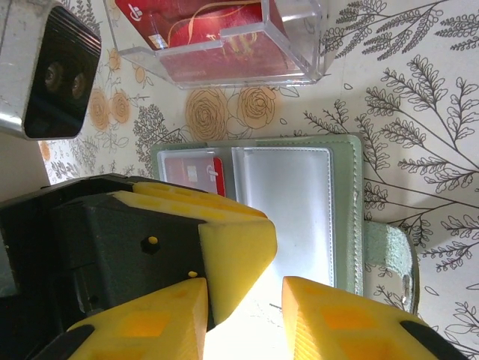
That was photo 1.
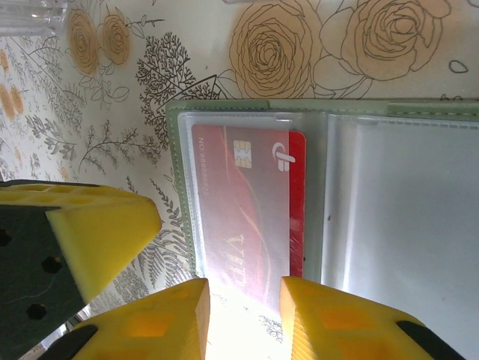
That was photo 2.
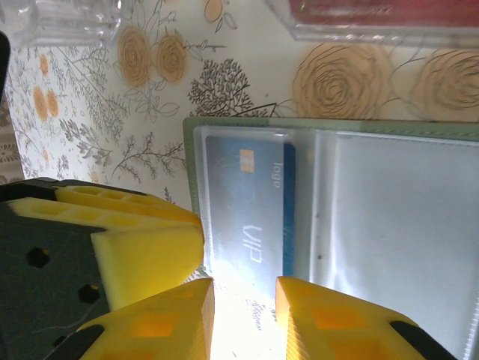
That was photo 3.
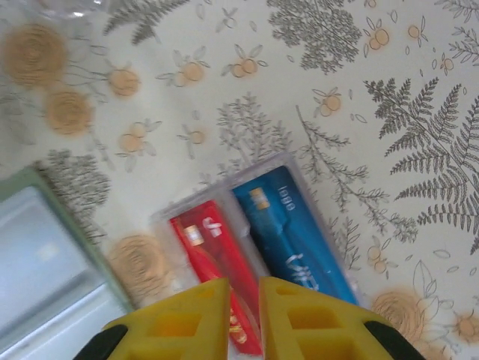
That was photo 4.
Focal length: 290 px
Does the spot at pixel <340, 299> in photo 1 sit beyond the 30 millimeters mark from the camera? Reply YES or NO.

YES

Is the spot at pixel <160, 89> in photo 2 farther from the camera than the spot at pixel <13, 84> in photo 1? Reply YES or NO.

YES

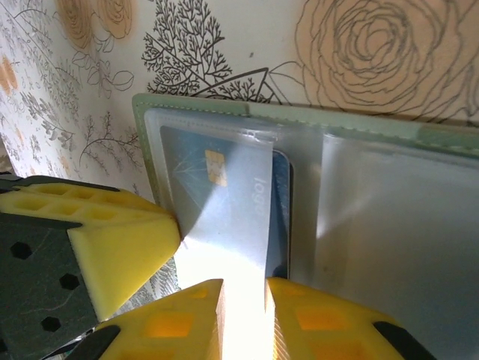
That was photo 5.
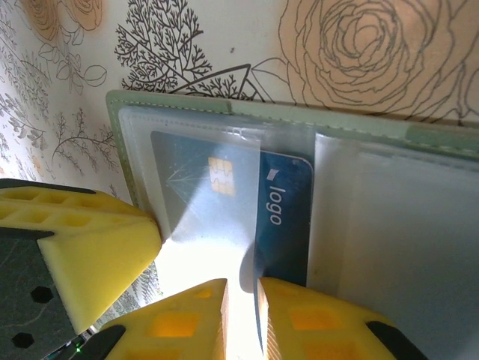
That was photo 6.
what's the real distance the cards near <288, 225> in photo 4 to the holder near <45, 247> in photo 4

141 millimeters

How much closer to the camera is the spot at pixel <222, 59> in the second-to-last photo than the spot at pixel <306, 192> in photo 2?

21 millimeters

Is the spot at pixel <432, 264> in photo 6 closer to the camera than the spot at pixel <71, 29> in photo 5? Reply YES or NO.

YES

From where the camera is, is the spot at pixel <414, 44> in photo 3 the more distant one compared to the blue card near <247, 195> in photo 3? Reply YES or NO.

NO

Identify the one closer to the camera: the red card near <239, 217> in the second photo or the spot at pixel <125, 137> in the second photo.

the red card near <239, 217> in the second photo

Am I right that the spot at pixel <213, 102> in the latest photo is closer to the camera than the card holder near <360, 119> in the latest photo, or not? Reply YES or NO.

NO

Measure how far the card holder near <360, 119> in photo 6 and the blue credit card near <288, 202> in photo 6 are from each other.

27 millimeters

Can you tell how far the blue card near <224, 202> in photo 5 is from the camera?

97 millimeters

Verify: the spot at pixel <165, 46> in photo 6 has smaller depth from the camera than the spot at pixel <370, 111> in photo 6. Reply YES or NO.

NO

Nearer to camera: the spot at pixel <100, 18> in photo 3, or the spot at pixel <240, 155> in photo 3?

the spot at pixel <240, 155> in photo 3

